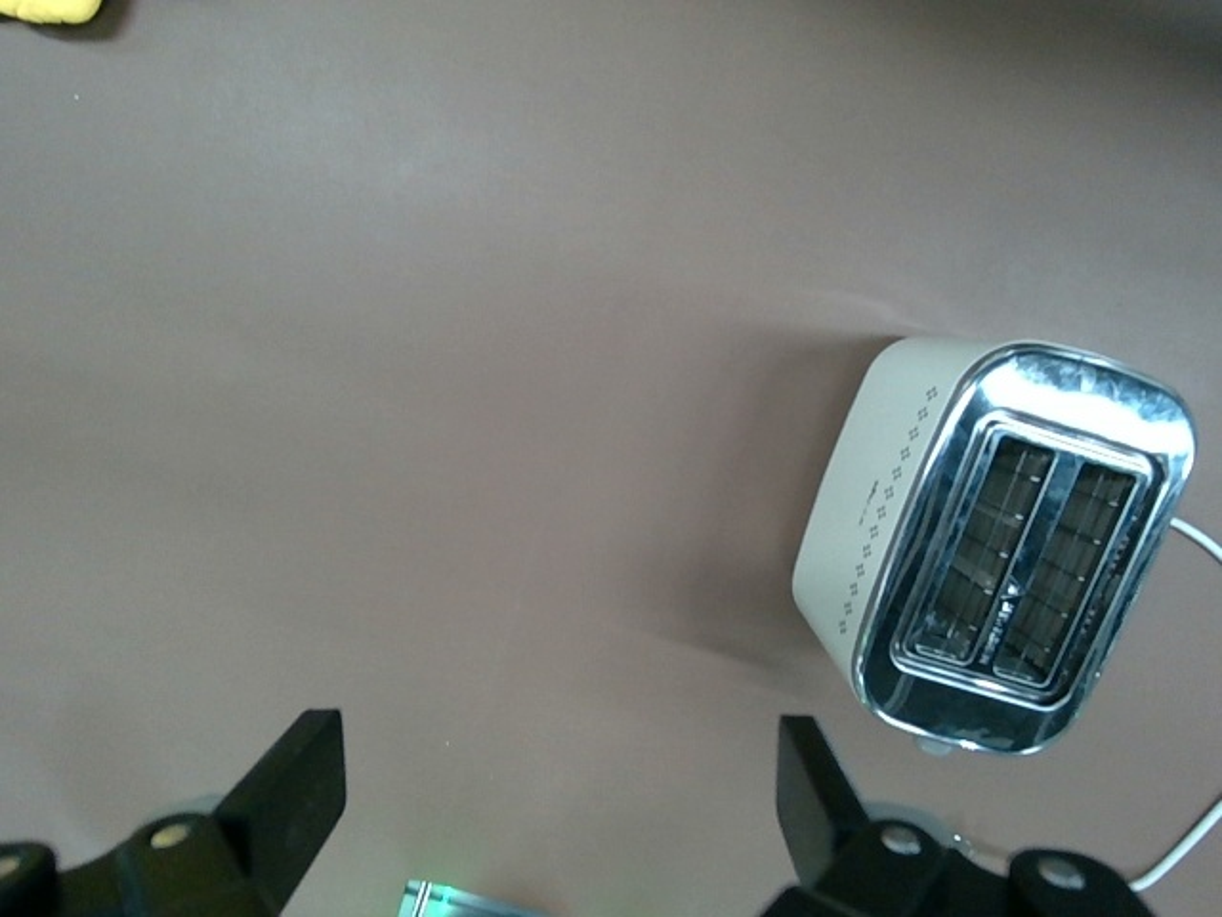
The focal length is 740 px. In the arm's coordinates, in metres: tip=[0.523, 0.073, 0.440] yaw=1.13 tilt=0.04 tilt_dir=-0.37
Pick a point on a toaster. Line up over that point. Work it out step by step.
Toaster: pixel (1003, 486)
Going straight down, the gripper lands at: (595, 449)
Error right in the picture: about 0.256 m
Error up in the picture: about -0.006 m
Picture right, in the arm's axes = (cos(yaw), sin(yaw)) = (cos(1.13), sin(1.13)) = (0.427, 0.904)
Picture up, in the arm's axes = (-sin(yaw), cos(yaw)) = (-0.904, 0.427)
Move = error right * picture right + error up * picture up = 0.256 * (0.427, 0.904) + (-0.006) * (-0.904, 0.427) = (0.115, 0.229) m
New position = tip + move = (0.523, 0.073) + (0.115, 0.229) = (0.638, 0.302) m
Length of the move = sqrt(0.115^2 + 0.229^2) = 0.256 m
Lined up to begin with (within 0.02 m)? 0.256 >= 0.02, so no
